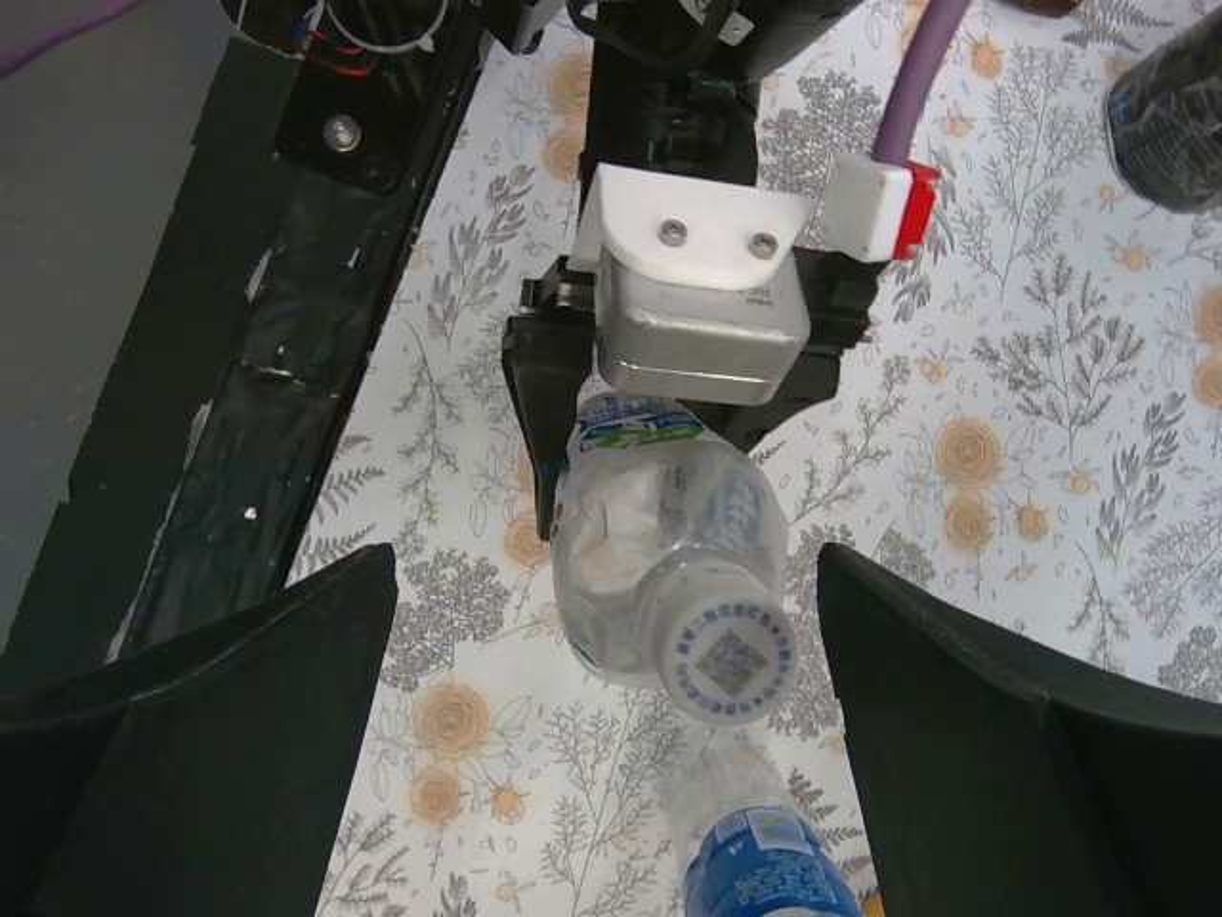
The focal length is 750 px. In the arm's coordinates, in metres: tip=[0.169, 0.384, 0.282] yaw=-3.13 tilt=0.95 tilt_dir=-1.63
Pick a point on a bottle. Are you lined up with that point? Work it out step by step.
Bottle: pixel (669, 533)
Where the gripper would land if lowered vertically: (592, 554)
Offset right in the picture ≈ 0.019 m
Offset up in the picture ≈ 0.005 m
Picture right, in the arm's axes = (cos(yaw), sin(yaw)) = (cos(-3.13), sin(-3.13)) = (-1.000, -0.012)
Picture up, in the arm's axes = (-sin(yaw), cos(yaw)) = (0.012, -1.000)
Move = offset right × picture right + offset up × picture up = 0.019 × (-1.000, -0.012) + 0.005 × (0.012, -1.000) = (-0.019, -0.005) m
New position = tip + move = (0.169, 0.384) + (-0.019, -0.005) = (0.150, 0.379) m
Distance to move = √((-0.019)² + (-0.005)²) = 0.01965 m
Lined up (within 0.02 m)? 0.01965 < 0.02, so yes
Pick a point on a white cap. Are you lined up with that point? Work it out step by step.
White cap: pixel (722, 648)
Where the gripper would land if lowered vertically: (592, 554)
Offset right in the picture ≈ 0.024 m
Offset up in the picture ≈ -0.017 m
Picture right, in the arm's axes = (cos(yaw), sin(yaw)) = (cos(-3.13), sin(-3.13)) = (-1.000, -0.012)
Picture up, in the arm's axes = (-sin(yaw), cos(yaw)) = (0.012, -1.000)
Move = offset right × picture right + offset up × picture up = 0.024 × (-1.000, -0.012) + (-0.017) × (0.012, -1.000) = (-0.024, 0.017) m
New position = tip + move = (0.169, 0.384) + (-0.024, 0.017) = (0.145, 0.401) m
Distance to move = √((-0.024)² + 0.017²) = 0.029 m
Lined up (within 0.02 m)? 0.029 ≥ 0.02, so no
